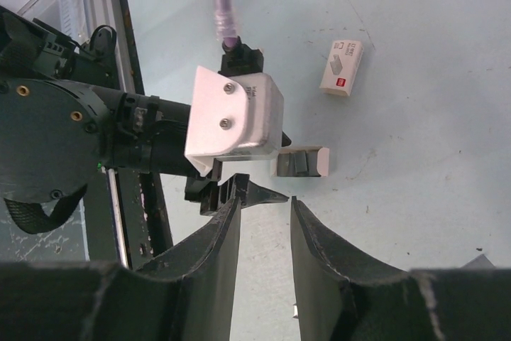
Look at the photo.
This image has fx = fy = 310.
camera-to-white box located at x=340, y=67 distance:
0.316 m.
